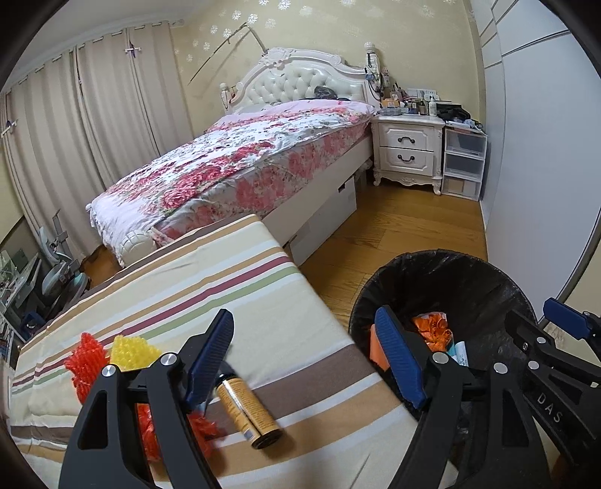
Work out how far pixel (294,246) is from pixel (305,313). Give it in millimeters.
About 904 mm

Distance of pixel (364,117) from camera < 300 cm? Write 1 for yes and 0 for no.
1

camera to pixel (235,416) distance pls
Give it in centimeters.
About 11.6 cm

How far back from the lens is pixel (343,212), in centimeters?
About 137.0 cm

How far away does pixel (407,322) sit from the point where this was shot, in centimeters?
About 33.0 cm

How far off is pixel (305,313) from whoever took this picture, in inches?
About 7.7 in

